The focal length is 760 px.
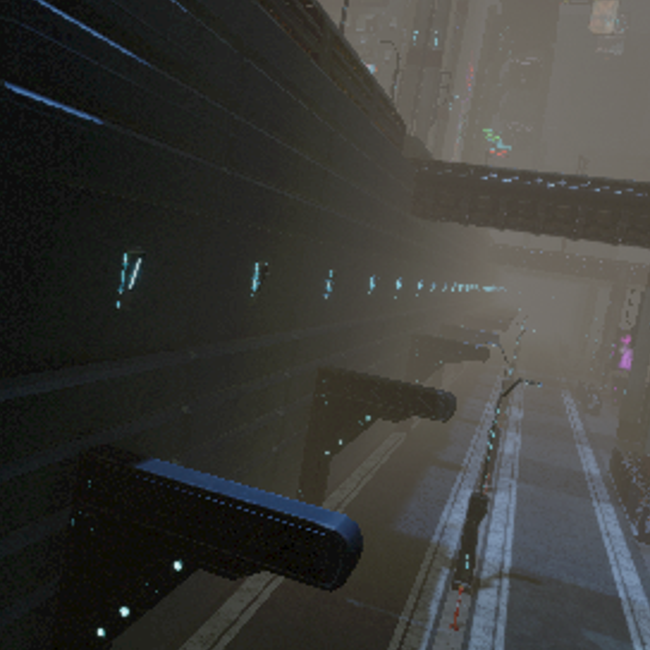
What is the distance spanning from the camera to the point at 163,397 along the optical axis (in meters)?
11.8

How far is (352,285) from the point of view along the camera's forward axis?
2458cm

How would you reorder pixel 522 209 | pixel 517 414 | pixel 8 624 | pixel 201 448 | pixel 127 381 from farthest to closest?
pixel 517 414 > pixel 522 209 > pixel 201 448 > pixel 127 381 > pixel 8 624

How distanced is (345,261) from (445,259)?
24.7 metres

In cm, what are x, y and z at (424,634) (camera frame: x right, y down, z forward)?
(205, 684, 1803)

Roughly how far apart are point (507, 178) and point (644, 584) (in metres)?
14.2

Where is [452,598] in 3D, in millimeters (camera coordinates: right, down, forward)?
(3001, 6762, 20282)

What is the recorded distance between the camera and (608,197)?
95.1 feet

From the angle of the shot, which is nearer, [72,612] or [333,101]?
[72,612]

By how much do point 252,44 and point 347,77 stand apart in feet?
26.9

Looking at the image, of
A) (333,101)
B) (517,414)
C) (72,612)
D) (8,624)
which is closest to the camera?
(8,624)

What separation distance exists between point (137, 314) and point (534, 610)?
47.8ft

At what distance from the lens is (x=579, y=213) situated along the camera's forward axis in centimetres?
2935

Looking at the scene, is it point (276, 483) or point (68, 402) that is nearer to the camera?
point (68, 402)

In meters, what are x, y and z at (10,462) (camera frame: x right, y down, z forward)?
(-3.64, 1.59, 8.43)

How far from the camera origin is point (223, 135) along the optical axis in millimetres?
12091

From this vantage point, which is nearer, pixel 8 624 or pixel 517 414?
pixel 8 624

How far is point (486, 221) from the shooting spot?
3087 centimetres

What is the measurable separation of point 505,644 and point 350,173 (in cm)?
1187

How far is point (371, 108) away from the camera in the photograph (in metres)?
23.5

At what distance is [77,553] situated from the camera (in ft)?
31.5

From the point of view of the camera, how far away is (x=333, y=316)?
899 inches

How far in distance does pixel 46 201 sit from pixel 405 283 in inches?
1082
